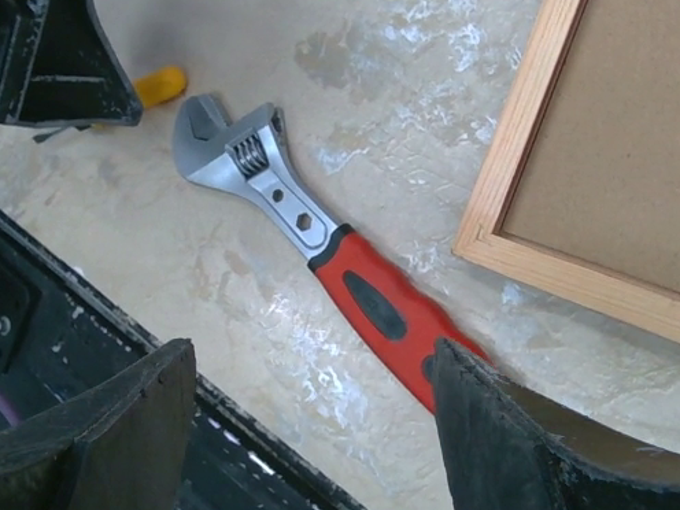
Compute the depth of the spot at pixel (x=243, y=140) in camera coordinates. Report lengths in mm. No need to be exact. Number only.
310

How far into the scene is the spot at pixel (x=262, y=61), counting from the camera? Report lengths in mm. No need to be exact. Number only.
322

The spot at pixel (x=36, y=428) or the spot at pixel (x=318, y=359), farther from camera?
spot at pixel (x=318, y=359)

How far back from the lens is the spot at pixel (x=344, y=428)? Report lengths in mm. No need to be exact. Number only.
291

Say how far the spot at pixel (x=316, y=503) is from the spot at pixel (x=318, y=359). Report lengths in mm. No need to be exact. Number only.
74

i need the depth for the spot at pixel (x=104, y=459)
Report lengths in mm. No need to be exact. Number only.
87

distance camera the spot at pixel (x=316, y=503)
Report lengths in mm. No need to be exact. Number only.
302

